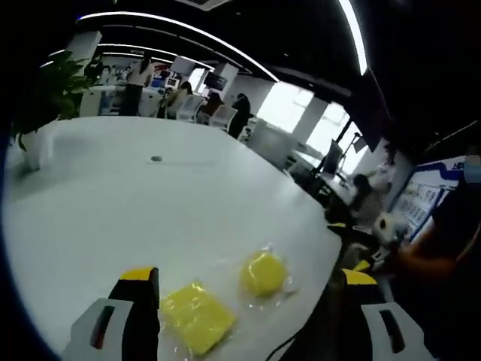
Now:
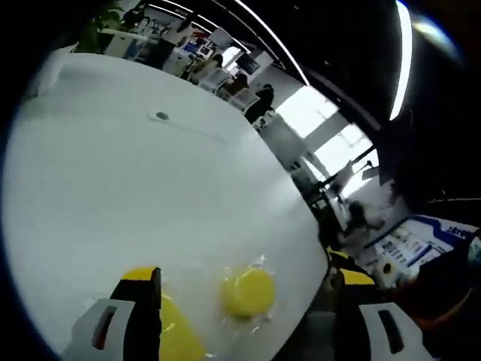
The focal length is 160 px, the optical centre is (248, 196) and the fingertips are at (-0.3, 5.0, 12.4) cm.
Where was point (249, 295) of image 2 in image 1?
[263, 276]
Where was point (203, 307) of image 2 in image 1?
[229, 293]
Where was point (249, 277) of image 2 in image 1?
[260, 262]
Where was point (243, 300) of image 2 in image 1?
[259, 281]
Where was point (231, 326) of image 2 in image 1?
[255, 303]
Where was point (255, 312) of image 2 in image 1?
[274, 289]
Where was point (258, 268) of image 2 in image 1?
[267, 253]
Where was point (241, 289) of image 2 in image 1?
[255, 273]
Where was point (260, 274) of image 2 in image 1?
[270, 257]
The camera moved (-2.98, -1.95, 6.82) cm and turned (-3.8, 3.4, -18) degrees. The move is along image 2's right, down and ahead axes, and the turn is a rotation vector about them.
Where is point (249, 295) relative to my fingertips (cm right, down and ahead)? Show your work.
Match in image 1: (263, 276)
Lens distortion: too large to triangulate
Depth by eye ≈ 18.3 cm
Right of the camera ≈ 0.0 cm
Down from the camera ≈ 13.2 cm
From the fingertips = (right, down, depth) - fingertips = (0.0, 13.2, 18.3) - (-0.3, 5.0, 12.4) = (0.3, 8.2, 5.9) cm
Would closing now pinch that exact spot? no
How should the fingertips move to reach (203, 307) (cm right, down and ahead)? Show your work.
Match in image 1: (229, 293)
Lens distortion: too large to triangulate
Depth by eye ≈ 16.7 cm
Right of the camera ≈ -6.0 cm
Down from the camera ≈ 14.7 cm
From the fingertips = (right, down, depth) - fingertips = (-6.0, 14.7, 16.7) - (-0.3, 5.0, 12.4) = (-5.7, 9.7, 4.3) cm
Would closing now pinch that exact spot? no
